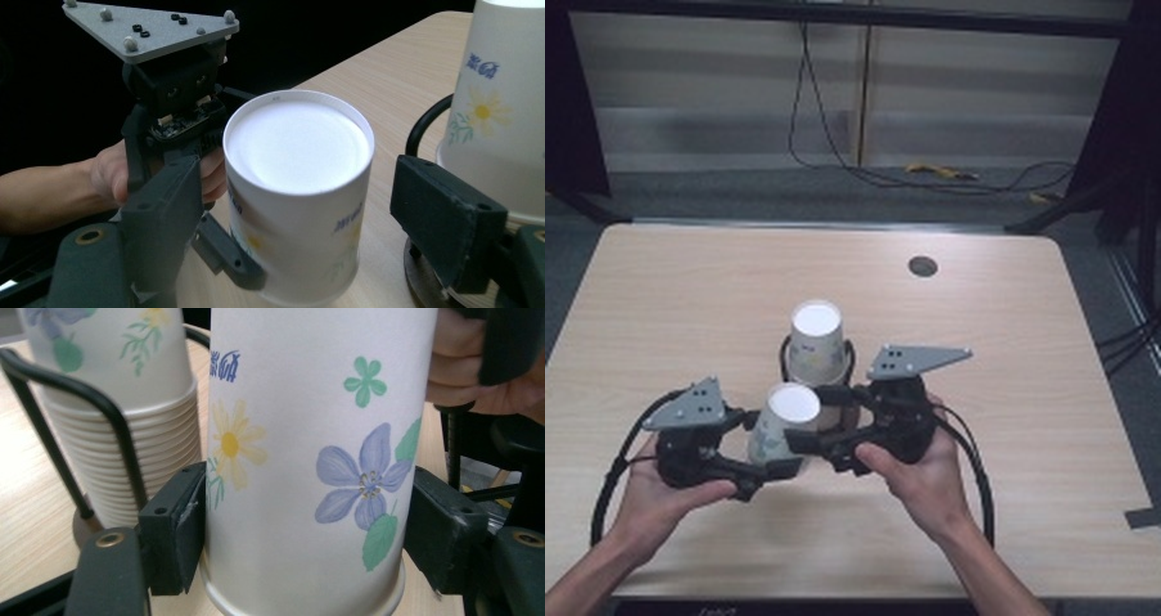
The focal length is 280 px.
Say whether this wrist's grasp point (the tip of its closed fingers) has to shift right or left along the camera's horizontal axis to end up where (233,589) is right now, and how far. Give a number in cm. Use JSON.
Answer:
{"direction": "left", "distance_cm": 1.9}

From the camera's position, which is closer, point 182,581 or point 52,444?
point 182,581

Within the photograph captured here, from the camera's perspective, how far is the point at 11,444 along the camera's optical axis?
246mm

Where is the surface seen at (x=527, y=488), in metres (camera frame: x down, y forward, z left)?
(0.032, 0.340, -0.313)

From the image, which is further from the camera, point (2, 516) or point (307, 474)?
point (2, 516)

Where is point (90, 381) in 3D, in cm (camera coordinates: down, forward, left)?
(-3.2, 11.0, 7.3)

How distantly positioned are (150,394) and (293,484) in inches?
3.77

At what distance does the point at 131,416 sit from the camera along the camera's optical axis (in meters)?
0.122

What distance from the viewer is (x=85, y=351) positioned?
0.104 meters

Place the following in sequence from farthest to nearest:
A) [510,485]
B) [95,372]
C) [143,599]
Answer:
[510,485]
[95,372]
[143,599]

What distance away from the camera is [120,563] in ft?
0.181

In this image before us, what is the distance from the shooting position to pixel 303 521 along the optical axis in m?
0.055

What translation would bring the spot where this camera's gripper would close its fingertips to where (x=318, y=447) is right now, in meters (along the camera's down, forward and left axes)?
(-0.010, -0.062, 0.001)

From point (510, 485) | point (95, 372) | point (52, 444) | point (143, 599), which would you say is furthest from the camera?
point (510, 485)

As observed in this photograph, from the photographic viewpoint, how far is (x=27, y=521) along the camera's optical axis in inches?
7.63

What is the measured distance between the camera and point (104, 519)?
0.172 metres

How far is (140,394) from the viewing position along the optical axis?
120 mm

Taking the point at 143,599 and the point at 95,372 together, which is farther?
the point at 95,372

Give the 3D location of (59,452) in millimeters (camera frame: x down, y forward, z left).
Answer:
(-6, 157, 121)

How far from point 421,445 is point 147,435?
342 mm

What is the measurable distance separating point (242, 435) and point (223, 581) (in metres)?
0.038

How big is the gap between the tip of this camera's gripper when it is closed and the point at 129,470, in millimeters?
73

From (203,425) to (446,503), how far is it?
0.283 m

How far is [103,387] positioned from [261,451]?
9.3 centimetres

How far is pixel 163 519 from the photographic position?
6.3cm

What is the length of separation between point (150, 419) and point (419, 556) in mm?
117

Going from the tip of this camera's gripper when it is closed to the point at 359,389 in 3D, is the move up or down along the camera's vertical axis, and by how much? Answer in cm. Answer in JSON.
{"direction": "up", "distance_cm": 2.1}
